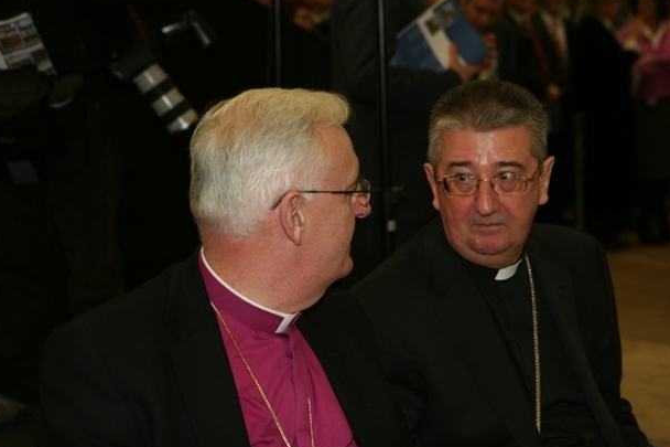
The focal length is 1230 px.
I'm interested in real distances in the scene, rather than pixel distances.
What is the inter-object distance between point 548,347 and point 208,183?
121cm

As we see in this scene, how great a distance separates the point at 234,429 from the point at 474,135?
3.70ft

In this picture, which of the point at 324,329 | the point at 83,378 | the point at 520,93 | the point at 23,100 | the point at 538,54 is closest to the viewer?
the point at 83,378

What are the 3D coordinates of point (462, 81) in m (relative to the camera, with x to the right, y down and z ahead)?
(0.49, -0.55, 4.77)

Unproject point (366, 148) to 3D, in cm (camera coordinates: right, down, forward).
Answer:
(12, -29, 484)

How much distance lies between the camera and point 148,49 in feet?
13.6

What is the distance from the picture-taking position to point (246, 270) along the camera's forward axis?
7.70 ft

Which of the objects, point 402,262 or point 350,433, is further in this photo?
point 402,262

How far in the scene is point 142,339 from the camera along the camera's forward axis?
87.9 inches

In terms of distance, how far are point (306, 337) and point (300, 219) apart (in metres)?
0.30

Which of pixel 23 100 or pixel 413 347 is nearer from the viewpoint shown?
pixel 413 347

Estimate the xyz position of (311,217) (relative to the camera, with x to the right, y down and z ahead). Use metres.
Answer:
(-0.05, -0.01, 2.35)

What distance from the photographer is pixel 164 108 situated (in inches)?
165

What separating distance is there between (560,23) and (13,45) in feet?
20.7

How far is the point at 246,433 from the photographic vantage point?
2247 millimetres

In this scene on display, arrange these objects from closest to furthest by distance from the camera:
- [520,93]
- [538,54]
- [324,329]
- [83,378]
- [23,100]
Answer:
[83,378], [324,329], [520,93], [23,100], [538,54]

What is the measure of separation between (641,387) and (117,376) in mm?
3579

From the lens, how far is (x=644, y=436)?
3159 millimetres

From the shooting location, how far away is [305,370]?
2.48 meters

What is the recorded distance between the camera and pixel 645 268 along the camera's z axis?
28.3ft

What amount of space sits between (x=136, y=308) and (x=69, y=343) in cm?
16

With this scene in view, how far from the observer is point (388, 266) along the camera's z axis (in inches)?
121

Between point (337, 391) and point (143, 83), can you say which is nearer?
point (337, 391)
